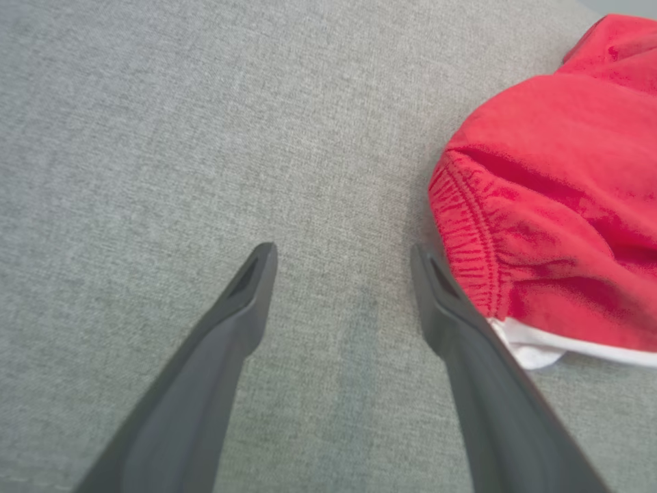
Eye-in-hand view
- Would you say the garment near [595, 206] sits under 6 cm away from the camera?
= No
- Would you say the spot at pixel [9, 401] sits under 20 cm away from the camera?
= Yes
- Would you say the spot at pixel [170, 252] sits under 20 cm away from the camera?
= Yes
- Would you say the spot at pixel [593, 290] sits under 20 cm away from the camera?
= Yes
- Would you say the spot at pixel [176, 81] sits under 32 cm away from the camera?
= Yes
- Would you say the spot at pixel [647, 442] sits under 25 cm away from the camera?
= Yes
